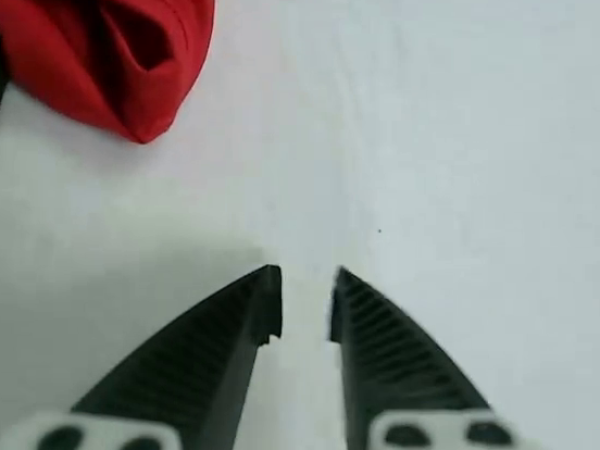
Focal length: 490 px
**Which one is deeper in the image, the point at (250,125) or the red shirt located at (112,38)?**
The point at (250,125)

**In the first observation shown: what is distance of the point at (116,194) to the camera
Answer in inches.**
Approx. 6 inches

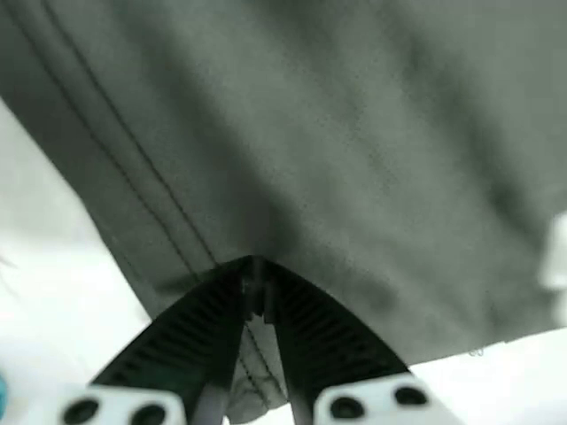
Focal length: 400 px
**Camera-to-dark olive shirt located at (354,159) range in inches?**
Approx. 5 inches

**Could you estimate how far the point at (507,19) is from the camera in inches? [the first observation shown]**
Approx. 7 inches

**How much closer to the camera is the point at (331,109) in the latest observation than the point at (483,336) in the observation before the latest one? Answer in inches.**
2 inches

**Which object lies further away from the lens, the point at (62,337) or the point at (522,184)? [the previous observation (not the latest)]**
The point at (522,184)

